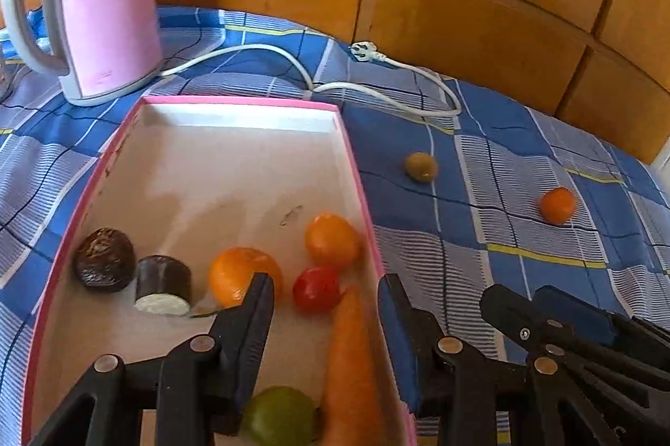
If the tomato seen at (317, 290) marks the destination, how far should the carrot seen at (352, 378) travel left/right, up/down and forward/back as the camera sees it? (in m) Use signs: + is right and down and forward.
-0.02, -0.04, +0.03
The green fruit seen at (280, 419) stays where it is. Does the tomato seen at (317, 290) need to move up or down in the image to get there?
down
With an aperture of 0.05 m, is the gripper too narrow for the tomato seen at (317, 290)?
no
